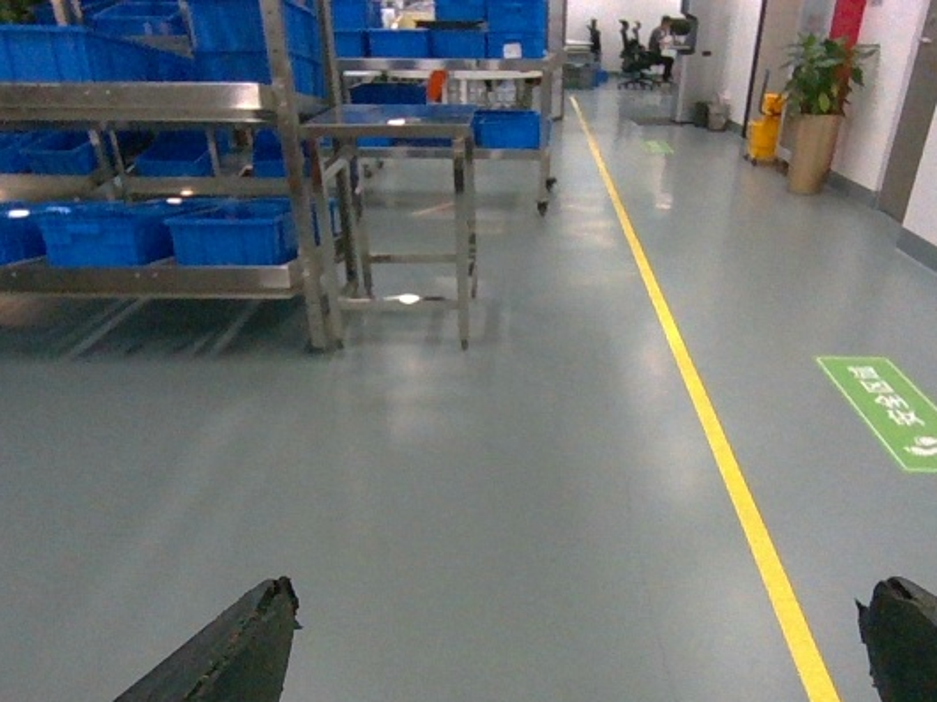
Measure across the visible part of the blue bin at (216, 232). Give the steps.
Actual size ~ 39.1 cm
Opposite edges: (170, 232), (294, 232)
Size in the image = 294 - 170 = 124 px
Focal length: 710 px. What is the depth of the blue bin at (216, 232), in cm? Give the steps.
Distance = focal length * actual size / size in the image = 710 * 39.1 / 124 = 223.9 cm
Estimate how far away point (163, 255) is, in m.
2.52
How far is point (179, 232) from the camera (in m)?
2.32
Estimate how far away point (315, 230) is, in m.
2.53
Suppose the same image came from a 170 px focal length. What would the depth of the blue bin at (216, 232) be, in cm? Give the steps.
Distance = focal length * actual size / size in the image = 170 * 39.1 / 124 = 53.6 cm
